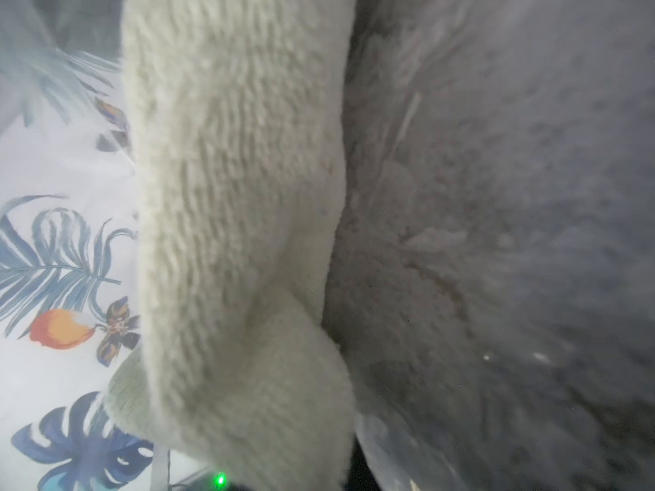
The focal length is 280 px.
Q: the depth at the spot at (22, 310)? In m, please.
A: 0.43 m.
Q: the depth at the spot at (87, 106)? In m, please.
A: 0.44 m.
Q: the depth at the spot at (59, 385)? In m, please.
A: 0.47 m.
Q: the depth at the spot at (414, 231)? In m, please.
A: 0.06 m.
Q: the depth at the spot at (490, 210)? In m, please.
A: 0.05 m.
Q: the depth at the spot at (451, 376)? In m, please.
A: 0.06 m.
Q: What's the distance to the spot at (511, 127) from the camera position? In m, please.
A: 0.05 m.
